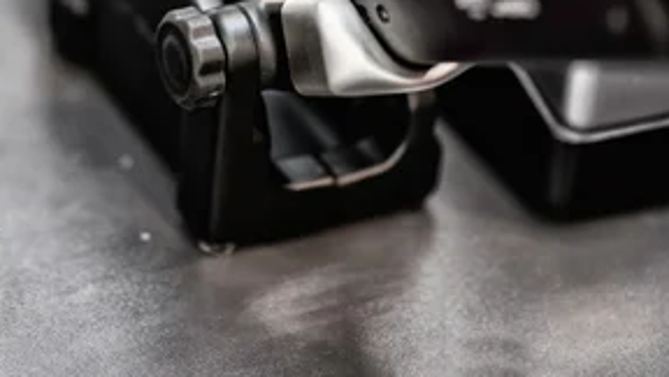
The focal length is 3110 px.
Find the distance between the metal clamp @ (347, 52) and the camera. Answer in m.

0.837 metres

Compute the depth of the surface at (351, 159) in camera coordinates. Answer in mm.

944 millimetres

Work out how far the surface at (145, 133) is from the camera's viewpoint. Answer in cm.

98.6 centimetres

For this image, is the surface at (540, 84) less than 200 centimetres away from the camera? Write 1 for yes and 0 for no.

1

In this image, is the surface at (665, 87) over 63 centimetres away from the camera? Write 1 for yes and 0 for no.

1

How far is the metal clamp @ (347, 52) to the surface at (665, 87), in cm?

14.9 centimetres

